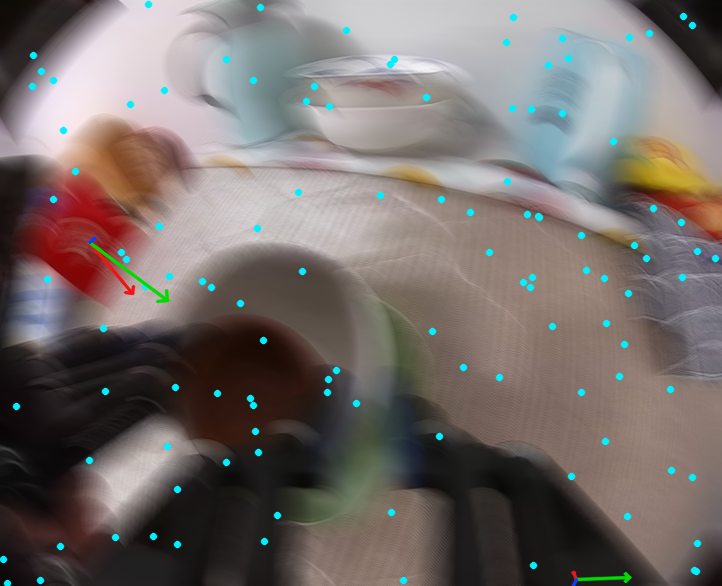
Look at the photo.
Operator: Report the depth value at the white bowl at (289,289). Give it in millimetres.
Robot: 149 mm.
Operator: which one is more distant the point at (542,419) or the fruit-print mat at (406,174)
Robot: The fruit-print mat at (406,174).
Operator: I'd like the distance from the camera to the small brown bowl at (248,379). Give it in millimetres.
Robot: 128 mm.
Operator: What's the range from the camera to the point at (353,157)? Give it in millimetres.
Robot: 267 mm.
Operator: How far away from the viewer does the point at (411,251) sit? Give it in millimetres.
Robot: 229 mm.
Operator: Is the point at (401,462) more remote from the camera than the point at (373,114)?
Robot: No.
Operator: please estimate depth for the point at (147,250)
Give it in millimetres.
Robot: 270 mm.
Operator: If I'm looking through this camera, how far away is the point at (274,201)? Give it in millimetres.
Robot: 276 mm.
